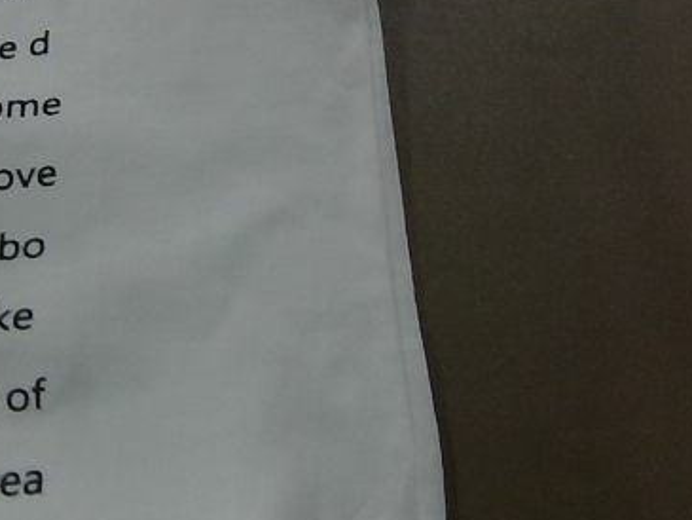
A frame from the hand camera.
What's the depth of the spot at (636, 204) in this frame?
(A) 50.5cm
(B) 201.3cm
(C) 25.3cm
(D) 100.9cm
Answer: C
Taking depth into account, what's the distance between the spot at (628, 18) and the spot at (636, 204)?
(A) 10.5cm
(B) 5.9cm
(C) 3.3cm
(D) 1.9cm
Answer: B
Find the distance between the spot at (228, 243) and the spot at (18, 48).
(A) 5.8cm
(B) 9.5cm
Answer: B
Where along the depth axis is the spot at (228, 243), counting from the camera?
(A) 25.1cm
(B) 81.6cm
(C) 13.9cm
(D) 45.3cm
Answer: A
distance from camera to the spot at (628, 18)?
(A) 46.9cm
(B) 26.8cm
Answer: B
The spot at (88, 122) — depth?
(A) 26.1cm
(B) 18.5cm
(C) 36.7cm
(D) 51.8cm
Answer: A
